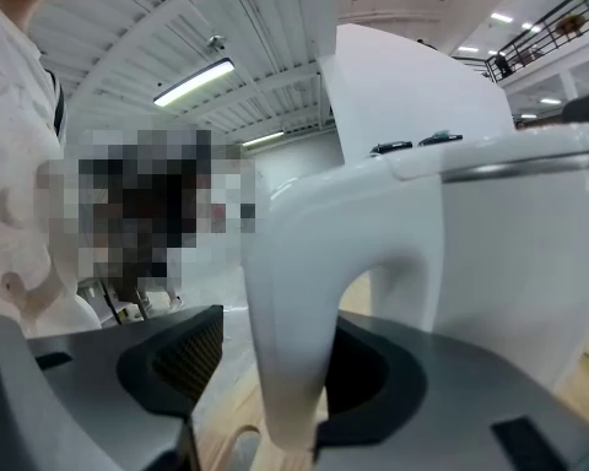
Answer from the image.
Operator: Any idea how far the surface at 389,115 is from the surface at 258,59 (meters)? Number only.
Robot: 1.943
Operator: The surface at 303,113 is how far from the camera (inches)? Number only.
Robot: 150.0
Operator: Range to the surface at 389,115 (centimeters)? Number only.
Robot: 219.0
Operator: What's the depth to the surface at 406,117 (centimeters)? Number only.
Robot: 218.7
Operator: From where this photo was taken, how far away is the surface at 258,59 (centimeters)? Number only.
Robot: 178.7
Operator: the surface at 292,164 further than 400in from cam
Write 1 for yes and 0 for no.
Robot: 0
